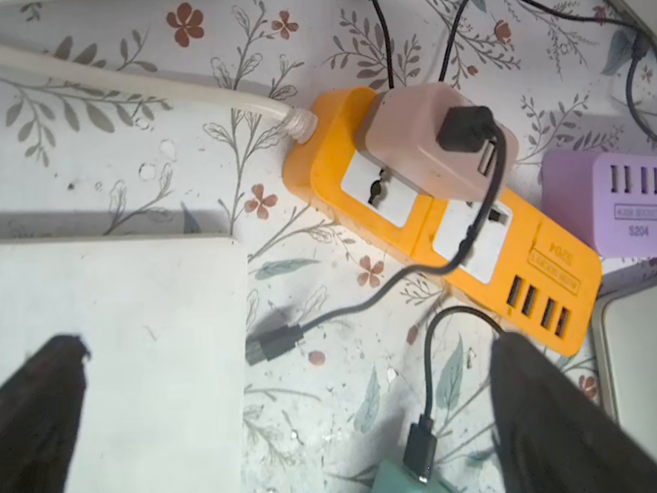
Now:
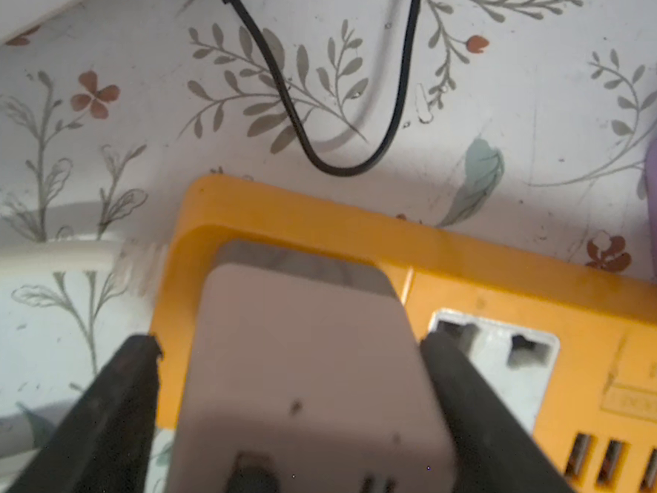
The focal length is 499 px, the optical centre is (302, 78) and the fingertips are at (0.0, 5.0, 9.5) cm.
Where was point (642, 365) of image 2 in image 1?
[547, 242]
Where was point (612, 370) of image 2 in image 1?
[534, 239]
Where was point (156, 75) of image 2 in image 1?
[318, 26]
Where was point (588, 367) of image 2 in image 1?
[523, 234]
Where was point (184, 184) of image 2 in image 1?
[317, 91]
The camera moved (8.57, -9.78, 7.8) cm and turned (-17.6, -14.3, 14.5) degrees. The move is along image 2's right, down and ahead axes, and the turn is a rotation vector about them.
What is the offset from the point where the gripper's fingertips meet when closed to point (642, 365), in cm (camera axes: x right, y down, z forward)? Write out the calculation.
Match in image 1: (547, 242)
Lens distortion: small
With the camera's turn undone = (547, 242) rotated by (17.6, 14.3, -14.5) degrees = (734, 6)
Shift in y = 6 - 365 = -359 px
Pixels from centre = 6 - 78 = -72 px
Depth = (focal length · move down - pixels from centre · move ahead) / shift = (499 · (-9.78) - (-72) · 7.8) / (-359) = (-4880.22 - (-561.6)) / (-359) = -4318.62 / (-359) = 12.0 cm
Right of the camera ≈ 8.2 cm
Down from the camera ≈ 6.5 cm
Offset = (right, down, depth) - fingertips = (8.2, 6.5, 12.0) - (0.0, 5.0, 9.5) = (8.2, 1.5, 2.5) cm
Between the fingers? no
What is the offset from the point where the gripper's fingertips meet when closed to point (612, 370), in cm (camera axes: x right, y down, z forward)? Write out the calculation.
Match in image 1: (534, 239)
Lens distortion: small
With the camera's turn undone = (534, 239) rotated by (17.6, 14.3, -14.5) degrees = (716, 7)
Shift in y = 7 - 370 = -363 px
Pixels from centre = 7 - 78 = -71 px
Depth = (focal length · move down - pixels from centre · move ahead) / shift = (499 · (-9.78) - (-71) · 7.8) / (-363) = (-4880.22 - (-553.8)) / (-363) = -4326.42 / (-363) = 11.9 cm
Right of the camera ≈ 7.5 cm
Down from the camera ≈ 6.6 cm
Offset = (right, down, depth) - fingertips = (7.5, 6.6, 11.9) - (0.0, 5.0, 9.5) = (7.5, 1.6, 2.4) cm
Between the fingers? no
